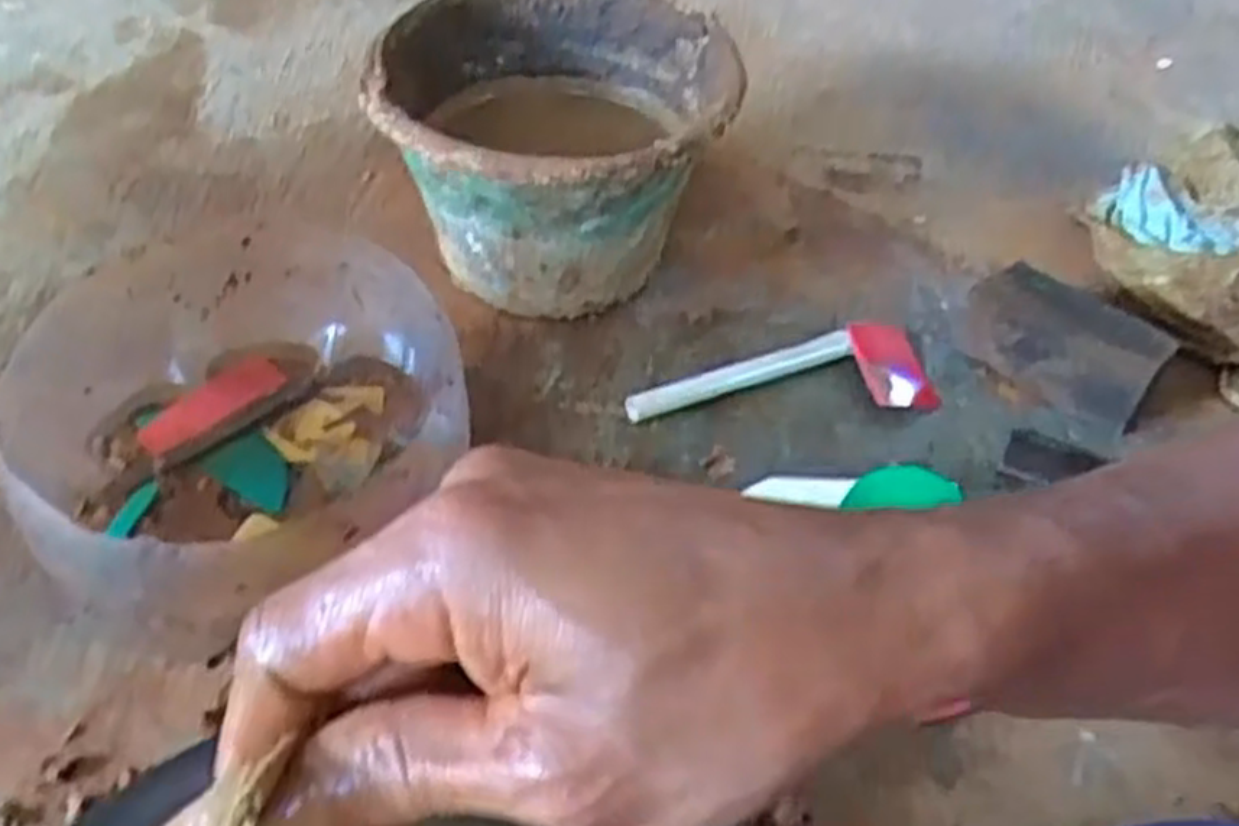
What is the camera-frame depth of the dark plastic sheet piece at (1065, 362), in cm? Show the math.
Opposite edges: (966, 295), (1148, 390)
Physical span parallel to the image plane ≈ 13.7 cm
Span in the image = √((1148 - 966)² + (390 - 295)²) = 205 px
Focal length ≈ 1100 px
Depth = focal length · physical span / span in the image = 1100 · 13.7 / 205 = 73.5 cm
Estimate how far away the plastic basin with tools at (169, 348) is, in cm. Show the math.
Opposite edges: (37, 563), (415, 273)
Physical span parallel to the image plane ≈ 27.2 cm
Span in the image = √((415 - 37)² + (563 - 273)²) = 476 px
Depth = focal length · physical span / span in the image = 1100 · 27.2 / 476 = 62.9 cm
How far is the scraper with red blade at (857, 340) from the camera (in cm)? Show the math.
Opposite edges: (624, 402), (935, 388)
Physical span parallel to the image plane ≈ 21.0 cm
Span in the image = √((935 - 624)² + (402 - 388)²) = 311 px
Depth = focal length · physical span / span in the image = 1100 · 21.0 / 311 = 74.3 cm
